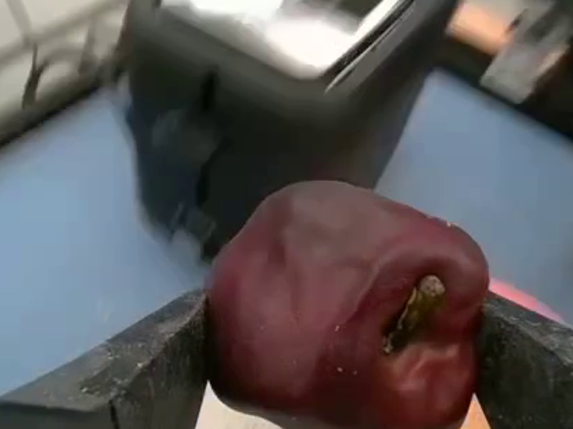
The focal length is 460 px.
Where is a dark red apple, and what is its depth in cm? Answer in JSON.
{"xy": [348, 318], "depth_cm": 7.9}
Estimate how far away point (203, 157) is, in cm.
20.7
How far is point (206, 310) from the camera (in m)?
0.095
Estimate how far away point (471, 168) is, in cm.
44.2
